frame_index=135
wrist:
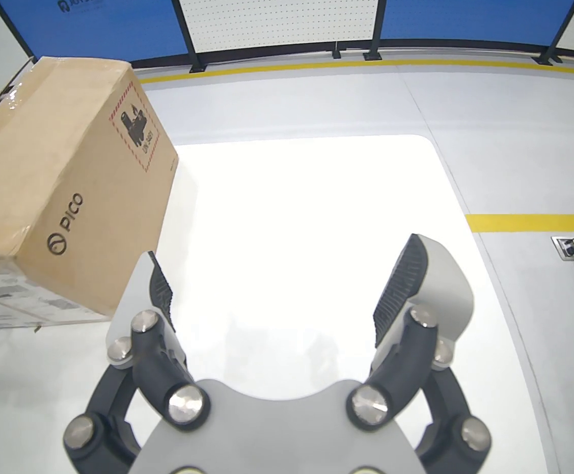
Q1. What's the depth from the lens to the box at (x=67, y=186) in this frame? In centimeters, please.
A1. 20.9

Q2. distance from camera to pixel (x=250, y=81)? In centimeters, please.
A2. 188.6

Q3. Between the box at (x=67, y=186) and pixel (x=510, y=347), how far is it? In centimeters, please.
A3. 46.3

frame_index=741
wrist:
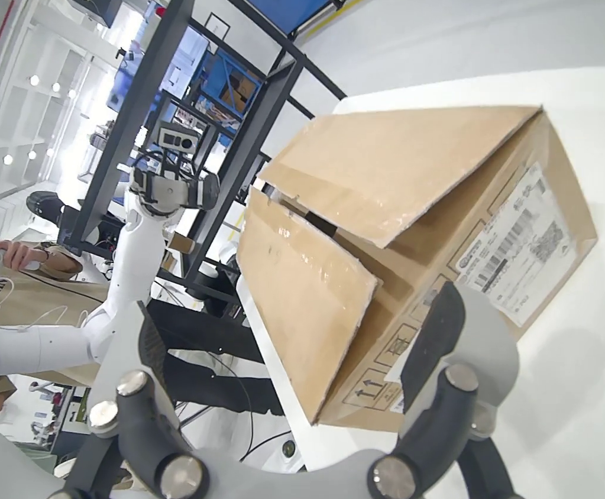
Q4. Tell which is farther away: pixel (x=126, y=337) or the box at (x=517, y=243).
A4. box at (x=517, y=243)

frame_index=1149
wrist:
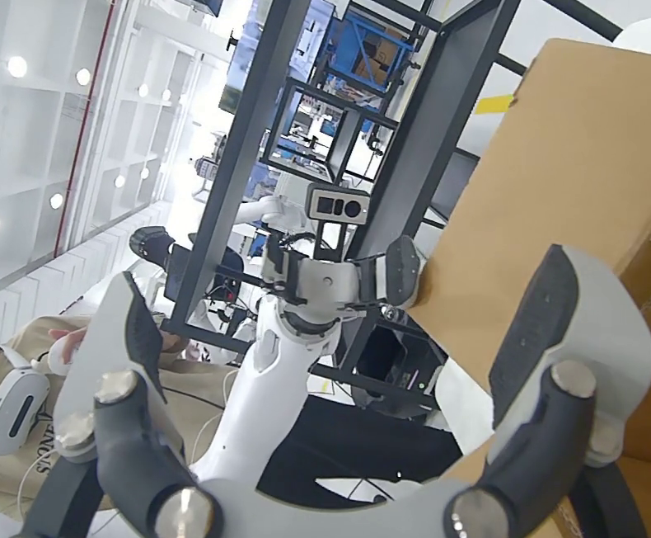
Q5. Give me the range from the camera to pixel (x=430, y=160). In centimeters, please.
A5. 69.6

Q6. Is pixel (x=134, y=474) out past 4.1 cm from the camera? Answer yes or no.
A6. yes

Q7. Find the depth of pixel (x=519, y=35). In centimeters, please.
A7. 192.7

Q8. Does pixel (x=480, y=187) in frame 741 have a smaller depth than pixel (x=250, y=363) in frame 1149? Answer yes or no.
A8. yes

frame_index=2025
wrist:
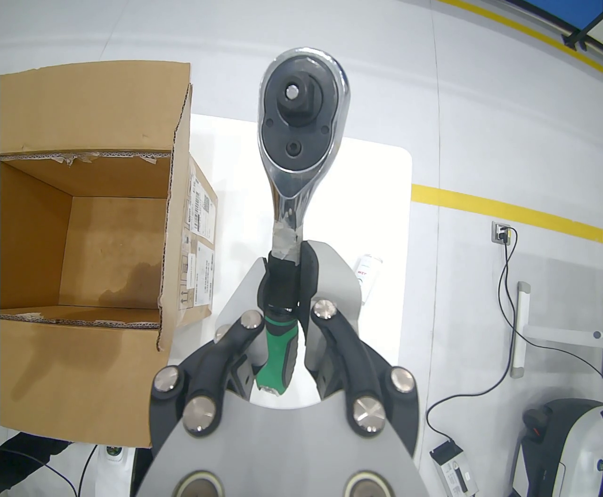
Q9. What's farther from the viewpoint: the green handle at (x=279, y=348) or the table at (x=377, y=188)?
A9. table

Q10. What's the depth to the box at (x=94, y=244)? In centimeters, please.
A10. 42.6

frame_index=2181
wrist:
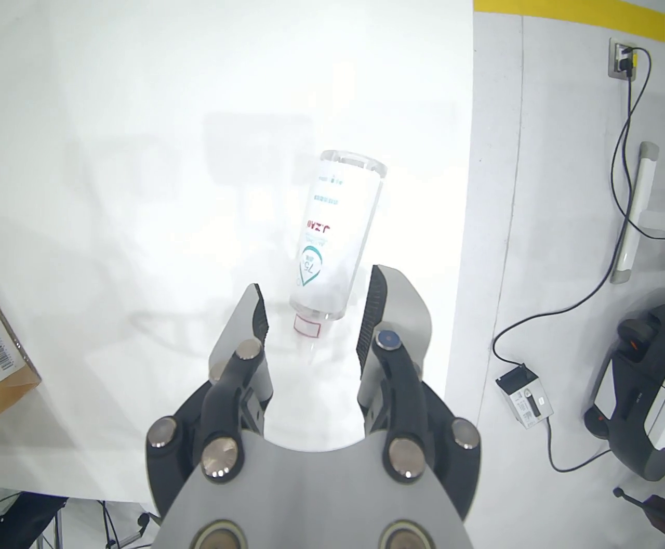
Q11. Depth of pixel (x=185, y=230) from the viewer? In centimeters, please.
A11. 17.2

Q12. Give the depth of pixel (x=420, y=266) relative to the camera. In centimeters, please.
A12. 18.4

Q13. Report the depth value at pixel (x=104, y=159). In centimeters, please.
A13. 15.6

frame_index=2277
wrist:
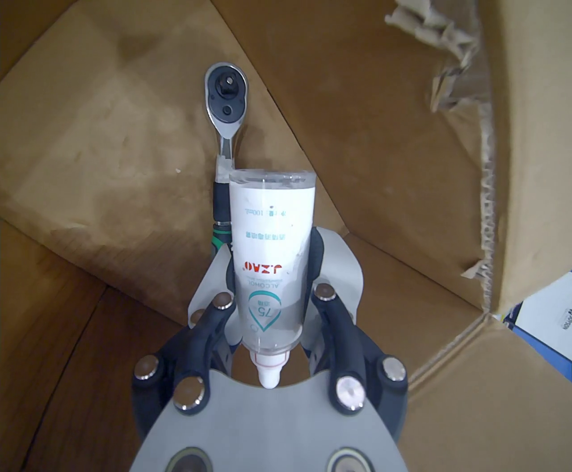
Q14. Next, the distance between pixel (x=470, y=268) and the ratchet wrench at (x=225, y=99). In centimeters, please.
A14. 19.3

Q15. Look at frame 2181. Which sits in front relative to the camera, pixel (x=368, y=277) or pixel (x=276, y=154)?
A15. pixel (x=276, y=154)

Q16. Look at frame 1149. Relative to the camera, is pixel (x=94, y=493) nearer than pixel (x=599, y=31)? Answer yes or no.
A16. yes

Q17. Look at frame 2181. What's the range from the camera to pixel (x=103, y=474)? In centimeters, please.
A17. 24.4

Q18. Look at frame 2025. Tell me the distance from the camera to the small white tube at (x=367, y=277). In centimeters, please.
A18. 41.7

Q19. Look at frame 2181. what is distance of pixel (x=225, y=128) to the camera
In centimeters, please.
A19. 15.3

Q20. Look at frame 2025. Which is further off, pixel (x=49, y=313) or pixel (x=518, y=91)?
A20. pixel (x=518, y=91)

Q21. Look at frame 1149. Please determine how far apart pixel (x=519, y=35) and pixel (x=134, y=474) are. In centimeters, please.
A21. 247.8

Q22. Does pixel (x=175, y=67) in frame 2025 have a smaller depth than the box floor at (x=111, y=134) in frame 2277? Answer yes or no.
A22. no

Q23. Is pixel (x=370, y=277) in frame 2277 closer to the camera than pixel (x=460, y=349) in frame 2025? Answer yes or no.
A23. yes

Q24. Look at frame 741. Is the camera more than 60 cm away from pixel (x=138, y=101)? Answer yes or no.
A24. yes

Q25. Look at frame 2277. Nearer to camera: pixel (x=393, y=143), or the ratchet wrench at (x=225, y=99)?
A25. pixel (x=393, y=143)

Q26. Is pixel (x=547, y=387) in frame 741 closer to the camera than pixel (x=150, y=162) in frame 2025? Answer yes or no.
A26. yes

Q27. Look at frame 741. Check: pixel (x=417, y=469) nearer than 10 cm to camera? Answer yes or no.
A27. yes

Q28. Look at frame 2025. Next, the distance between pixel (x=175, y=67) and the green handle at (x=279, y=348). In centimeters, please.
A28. 38.4

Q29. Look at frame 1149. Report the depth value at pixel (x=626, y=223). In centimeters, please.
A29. 19.6

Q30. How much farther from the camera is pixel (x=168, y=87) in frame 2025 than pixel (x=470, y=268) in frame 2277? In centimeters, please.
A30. 17.7

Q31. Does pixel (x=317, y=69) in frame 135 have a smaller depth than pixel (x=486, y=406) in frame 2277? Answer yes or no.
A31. no

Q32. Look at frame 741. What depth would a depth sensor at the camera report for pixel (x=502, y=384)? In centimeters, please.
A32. 7.3

